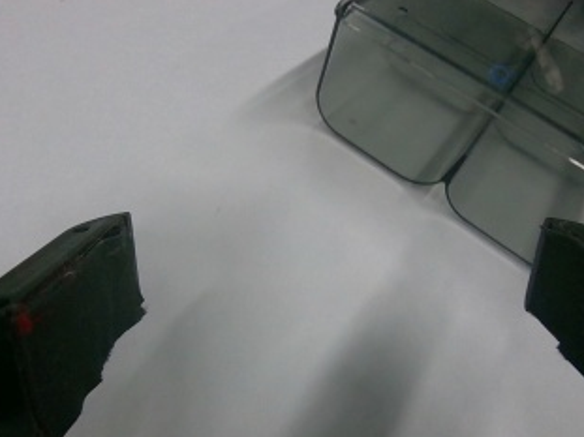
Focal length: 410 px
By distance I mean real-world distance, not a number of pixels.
The direct distance between the spot at column 425, row 364 and the spot at column 288, row 421 works out to 1.8 inches.
The distance from the camera to the spot at column 288, row 421 is 4.3 inches.
Along the camera's viewing axis, the spot at column 337, row 338 is 4.8 inches out.
Measured from the camera, the spot at column 451, row 421 is 4.6 inches away.
The distance of the spot at column 337, row 338 from the spot at column 483, row 344 is about 1.9 inches.
The segment joining the spot at column 389, row 171 and the spot at column 451, row 421 has a length of 3.6 inches.
From the viewpoint of this photo, the spot at column 119, row 47 is 6.9 inches away.
